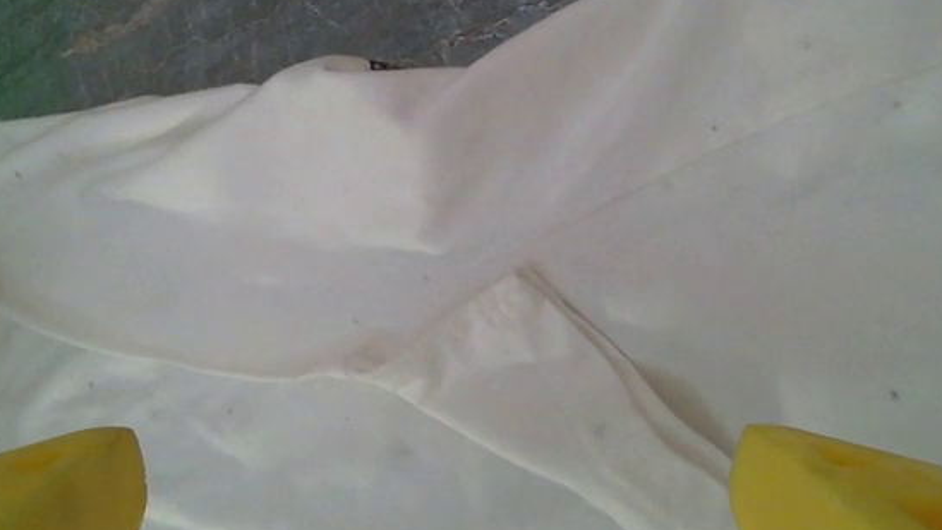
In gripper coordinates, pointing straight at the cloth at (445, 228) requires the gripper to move down.
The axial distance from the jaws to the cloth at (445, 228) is 14.2 centimeters.
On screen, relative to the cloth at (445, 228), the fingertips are lower.
